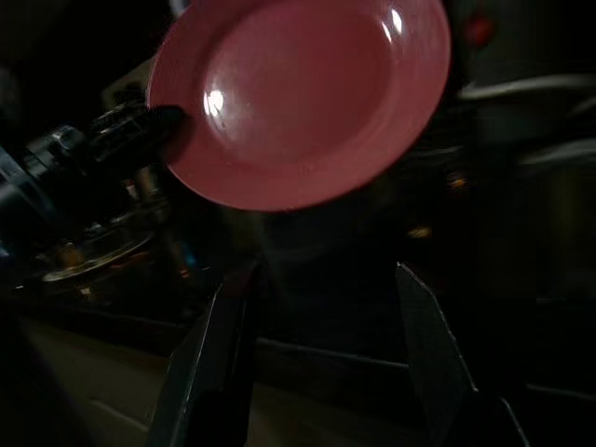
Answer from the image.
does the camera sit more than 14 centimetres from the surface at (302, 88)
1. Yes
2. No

1. Yes

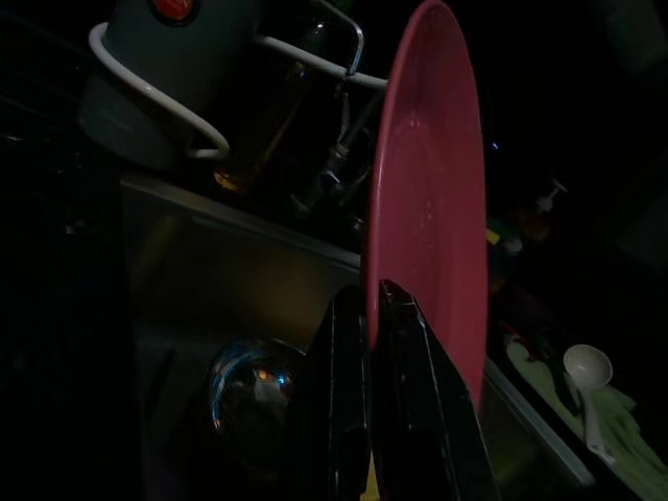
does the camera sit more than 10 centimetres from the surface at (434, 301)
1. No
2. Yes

2. Yes

